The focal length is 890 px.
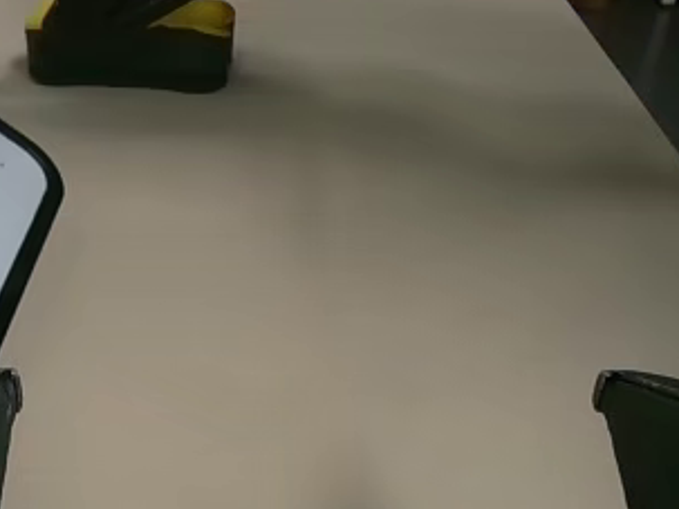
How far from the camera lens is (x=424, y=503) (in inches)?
6.39

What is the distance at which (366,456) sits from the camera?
0.561 feet

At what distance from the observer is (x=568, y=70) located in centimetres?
34.6

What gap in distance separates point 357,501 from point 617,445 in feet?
0.227

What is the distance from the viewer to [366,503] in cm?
16.1

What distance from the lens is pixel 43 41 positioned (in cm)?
28.1

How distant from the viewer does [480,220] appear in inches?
9.96

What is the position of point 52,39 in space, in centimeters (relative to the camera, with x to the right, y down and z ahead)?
(-9.2, -6.9, 28.0)

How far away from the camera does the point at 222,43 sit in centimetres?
29.1

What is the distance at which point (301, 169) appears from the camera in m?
0.269

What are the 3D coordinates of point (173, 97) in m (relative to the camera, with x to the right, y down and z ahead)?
(-0.055, -0.052, 0.294)

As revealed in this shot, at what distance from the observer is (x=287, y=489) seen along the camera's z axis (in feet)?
0.531

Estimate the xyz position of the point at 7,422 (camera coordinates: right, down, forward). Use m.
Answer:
(-0.037, 0.019, 0.095)
